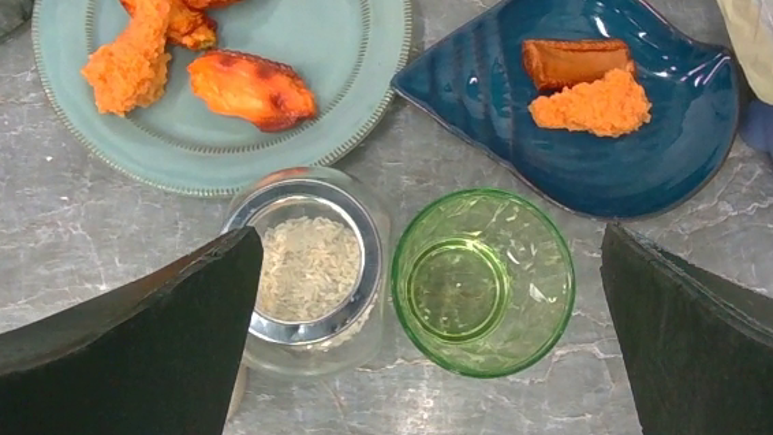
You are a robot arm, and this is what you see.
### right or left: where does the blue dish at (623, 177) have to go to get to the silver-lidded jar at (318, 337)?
Left.

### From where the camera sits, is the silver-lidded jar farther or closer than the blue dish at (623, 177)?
Closer.

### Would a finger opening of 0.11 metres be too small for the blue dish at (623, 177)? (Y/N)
Y.

